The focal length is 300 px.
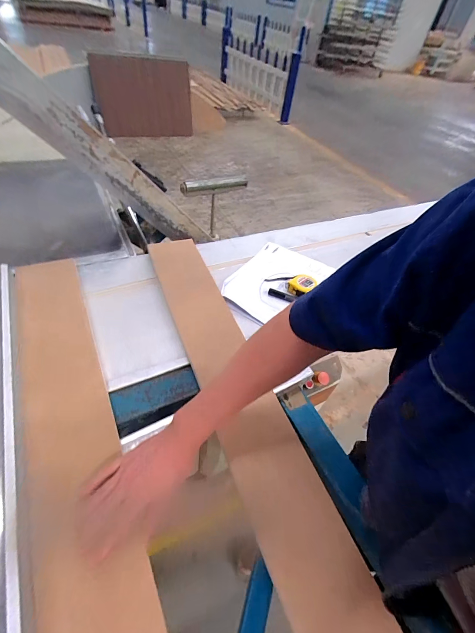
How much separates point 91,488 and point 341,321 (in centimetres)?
38.2

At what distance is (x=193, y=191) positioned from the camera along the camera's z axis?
1163 millimetres

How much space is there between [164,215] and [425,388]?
83.6cm

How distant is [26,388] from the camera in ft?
1.597

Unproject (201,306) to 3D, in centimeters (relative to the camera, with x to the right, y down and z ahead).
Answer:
(-8.1, -2.3, 67.5)

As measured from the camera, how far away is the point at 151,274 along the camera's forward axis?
2.423 feet

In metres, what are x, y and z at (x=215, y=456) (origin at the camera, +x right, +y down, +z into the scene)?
(-0.030, 0.193, 0.412)

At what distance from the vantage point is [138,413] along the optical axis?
505 mm

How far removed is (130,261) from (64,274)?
15.4 centimetres

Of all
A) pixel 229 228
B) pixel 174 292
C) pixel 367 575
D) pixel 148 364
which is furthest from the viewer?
pixel 229 228

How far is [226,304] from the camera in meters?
0.686

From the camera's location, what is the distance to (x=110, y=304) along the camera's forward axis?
0.633m

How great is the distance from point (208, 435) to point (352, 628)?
0.869 ft

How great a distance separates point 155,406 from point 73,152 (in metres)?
0.616

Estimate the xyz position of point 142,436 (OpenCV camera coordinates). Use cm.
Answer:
(-15.4, 19.3, 47.9)

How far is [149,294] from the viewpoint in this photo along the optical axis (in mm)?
686

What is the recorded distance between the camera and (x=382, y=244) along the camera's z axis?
0.968ft

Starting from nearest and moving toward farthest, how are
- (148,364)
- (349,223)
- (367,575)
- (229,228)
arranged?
(367,575) → (148,364) → (349,223) → (229,228)

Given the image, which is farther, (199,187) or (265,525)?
(199,187)

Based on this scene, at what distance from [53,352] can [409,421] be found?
59.3cm

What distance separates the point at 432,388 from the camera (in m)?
0.223

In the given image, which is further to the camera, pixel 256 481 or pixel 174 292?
pixel 174 292

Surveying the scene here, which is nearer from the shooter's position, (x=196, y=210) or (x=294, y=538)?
(x=294, y=538)
